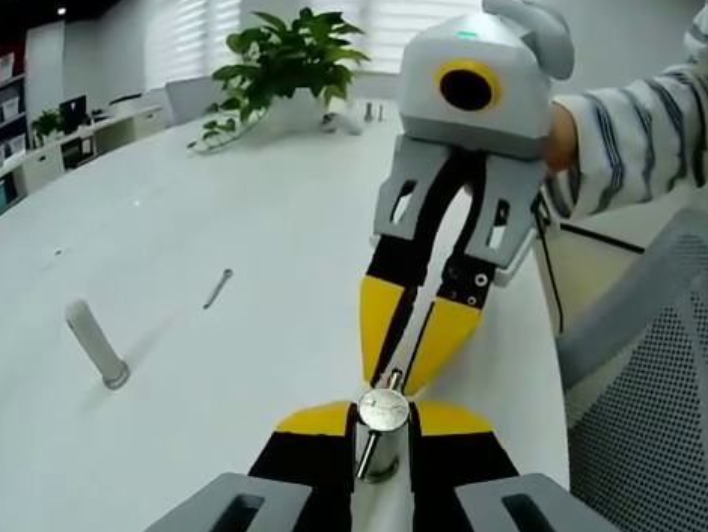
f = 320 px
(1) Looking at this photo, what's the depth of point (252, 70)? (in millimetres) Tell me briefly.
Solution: Approximately 664mm.
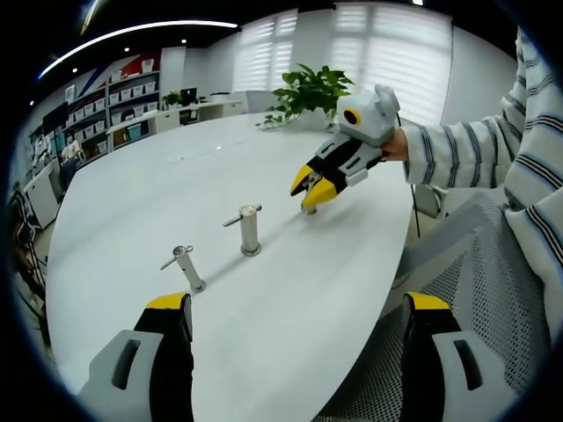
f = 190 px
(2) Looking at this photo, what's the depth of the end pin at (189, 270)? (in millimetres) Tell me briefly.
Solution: Approximately 156mm.
